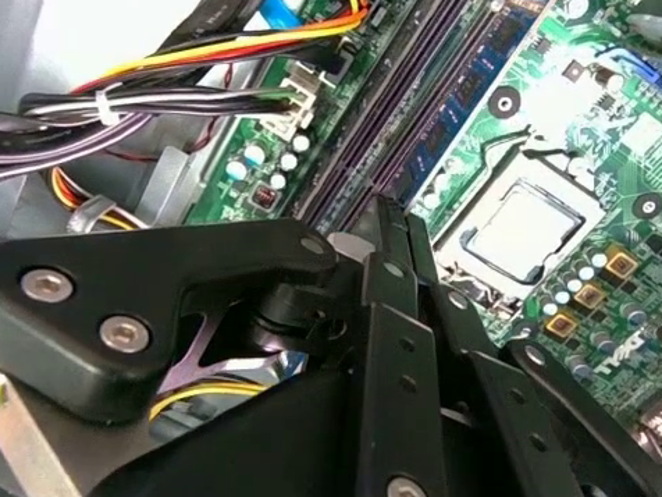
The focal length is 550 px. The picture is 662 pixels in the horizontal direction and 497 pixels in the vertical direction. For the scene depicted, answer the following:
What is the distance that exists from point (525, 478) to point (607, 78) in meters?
0.17

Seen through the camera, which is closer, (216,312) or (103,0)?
(216,312)

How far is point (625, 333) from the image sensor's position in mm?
248

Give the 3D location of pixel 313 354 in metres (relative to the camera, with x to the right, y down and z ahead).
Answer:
(-0.003, 0.021, 0.111)

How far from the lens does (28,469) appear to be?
7.0 centimetres

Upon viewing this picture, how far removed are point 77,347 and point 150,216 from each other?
181 mm

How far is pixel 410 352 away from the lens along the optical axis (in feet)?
0.29

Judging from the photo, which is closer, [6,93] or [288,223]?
[288,223]

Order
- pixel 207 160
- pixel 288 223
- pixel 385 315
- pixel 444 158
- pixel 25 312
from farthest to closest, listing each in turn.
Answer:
1. pixel 207 160
2. pixel 444 158
3. pixel 288 223
4. pixel 385 315
5. pixel 25 312

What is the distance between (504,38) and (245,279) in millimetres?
140

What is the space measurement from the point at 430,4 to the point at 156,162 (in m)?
0.13

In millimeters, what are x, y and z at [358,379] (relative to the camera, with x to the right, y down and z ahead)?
(4, 19, 81)

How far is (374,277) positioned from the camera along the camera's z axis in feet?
0.37

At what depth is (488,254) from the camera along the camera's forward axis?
8.97 inches

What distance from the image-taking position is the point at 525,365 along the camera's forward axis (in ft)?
0.37

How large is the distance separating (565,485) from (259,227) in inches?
2.77

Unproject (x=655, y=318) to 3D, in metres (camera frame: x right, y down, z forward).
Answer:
(0.147, 0.031, 0.243)

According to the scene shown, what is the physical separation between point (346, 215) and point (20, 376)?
0.16 m

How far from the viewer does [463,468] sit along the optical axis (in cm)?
8.0

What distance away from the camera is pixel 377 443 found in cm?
6.7

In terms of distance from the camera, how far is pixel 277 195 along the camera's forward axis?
22.0 cm

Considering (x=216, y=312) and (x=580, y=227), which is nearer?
(x=216, y=312)

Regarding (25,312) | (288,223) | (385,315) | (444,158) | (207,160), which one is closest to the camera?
(25,312)
